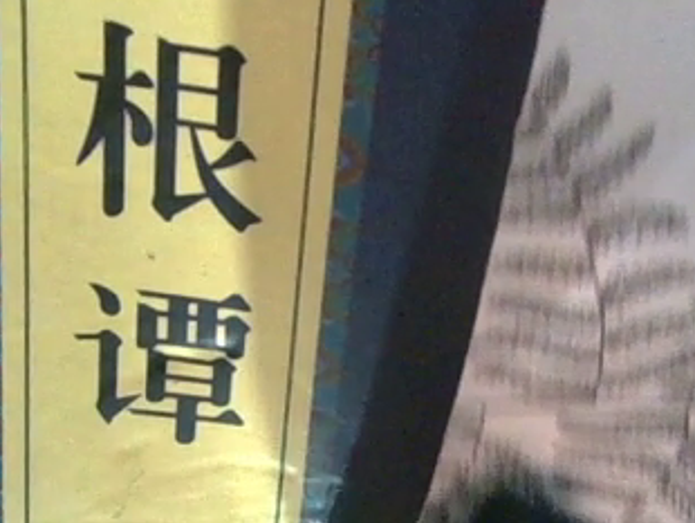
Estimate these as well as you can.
[request] What's the depth to the surface at (527,209)?
[reply] 9.4 cm
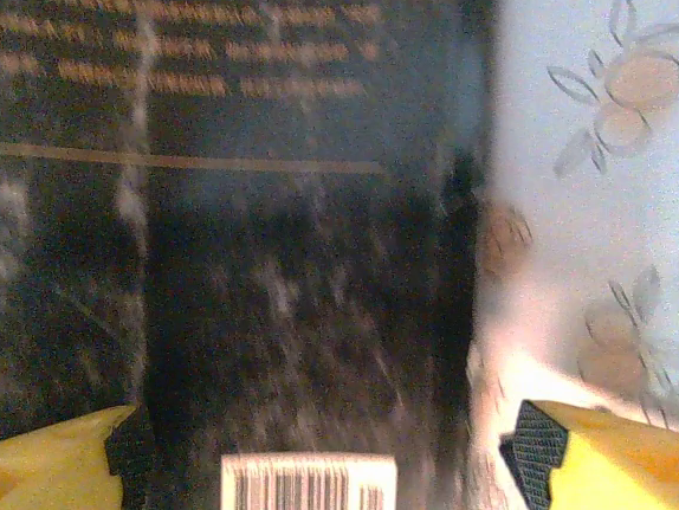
[request] What's the depth to the surface at (498,120)?
[reply] 10.3 cm
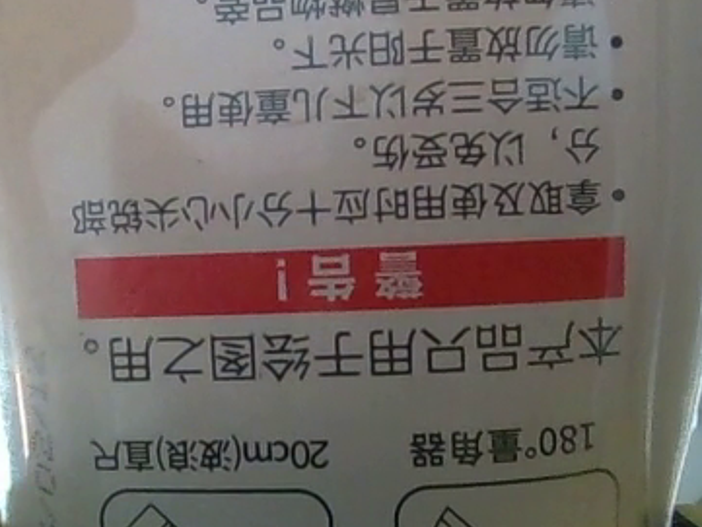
[request] What's the depth to the surface at (240,275)?
[reply] 7.6 cm
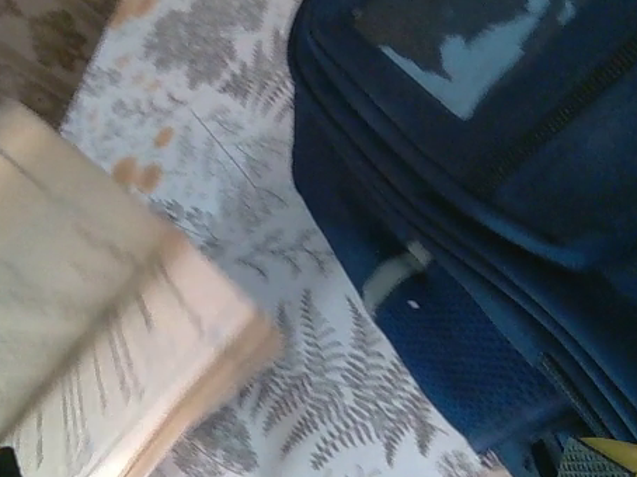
[request] What's the depth to the surface at (274,460)?
[reply] 31.4 cm
